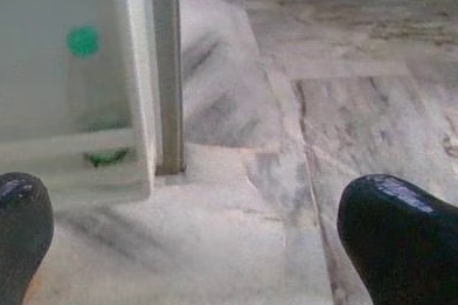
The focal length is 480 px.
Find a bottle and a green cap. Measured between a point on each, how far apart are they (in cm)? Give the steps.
Bottle: at (89, 63), depth ≈ 47.6 cm
Green cap: at (82, 40), depth ≈ 45.1 cm
Offset in the image plane ≈ 1.7 cm
Depth offset = 47.6 - 45.1 = 2.5 cm
Total distance = √(offset in the image plane² + depth offset²) = √(1.7² + 2.5²) = 3.0 cm
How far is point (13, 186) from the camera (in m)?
0.088
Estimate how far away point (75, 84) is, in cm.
49.7
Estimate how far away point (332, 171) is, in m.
0.993
